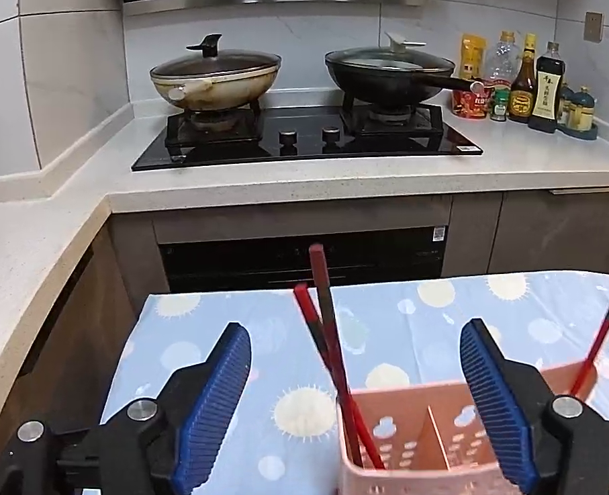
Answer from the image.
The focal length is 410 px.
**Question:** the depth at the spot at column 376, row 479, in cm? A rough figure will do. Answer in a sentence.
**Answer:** The camera depth at the spot at column 376, row 479 is 19 centimetres.

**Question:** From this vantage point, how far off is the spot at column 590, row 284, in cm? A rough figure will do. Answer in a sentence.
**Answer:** The camera is separated from the spot at column 590, row 284 by 52 centimetres.

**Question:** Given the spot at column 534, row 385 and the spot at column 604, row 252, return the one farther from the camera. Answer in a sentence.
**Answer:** Depth comparison of the spot at column 534, row 385 and the spot at column 604, row 252: the farther is the spot at column 604, row 252.

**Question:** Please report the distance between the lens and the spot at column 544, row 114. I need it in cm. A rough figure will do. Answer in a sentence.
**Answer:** From where the picture was taken, the spot at column 544, row 114 is about 100 centimetres away.

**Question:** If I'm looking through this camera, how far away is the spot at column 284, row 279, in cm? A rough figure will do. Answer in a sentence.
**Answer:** The spot at column 284, row 279 sits 86 centimetres from the camera.

